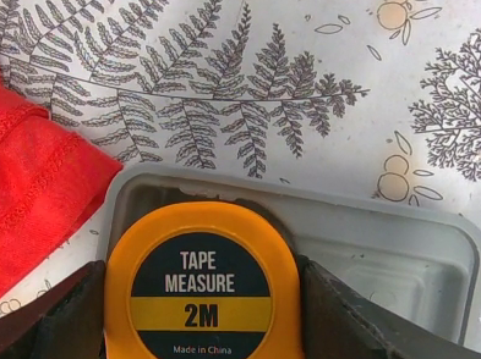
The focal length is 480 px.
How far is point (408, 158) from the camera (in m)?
0.17
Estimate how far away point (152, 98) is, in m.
0.18
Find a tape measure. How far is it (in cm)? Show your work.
Position in the image: (203, 281)
Opposite edges: (105, 301), (299, 301)
Apparent span = 299 - 105 = 194 px
True span ≈ 5.5 cm
Depth = focal length * true span / apparent span = 480 * 5.5 / 194 = 13.6 cm
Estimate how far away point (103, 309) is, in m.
0.14
